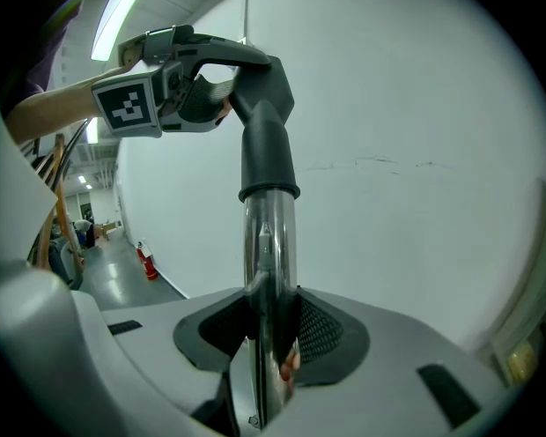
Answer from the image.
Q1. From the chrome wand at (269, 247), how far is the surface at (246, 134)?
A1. Approximately 9.8 cm.

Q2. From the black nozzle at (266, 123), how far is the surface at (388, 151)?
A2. Approximately 26.7 cm.

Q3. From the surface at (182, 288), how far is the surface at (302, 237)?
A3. Approximately 116.6 cm.

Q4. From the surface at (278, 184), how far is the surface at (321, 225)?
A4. Approximately 24.4 cm.

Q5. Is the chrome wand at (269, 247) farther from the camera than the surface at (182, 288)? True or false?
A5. False

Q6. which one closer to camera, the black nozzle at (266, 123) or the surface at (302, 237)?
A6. I'd say the black nozzle at (266, 123).

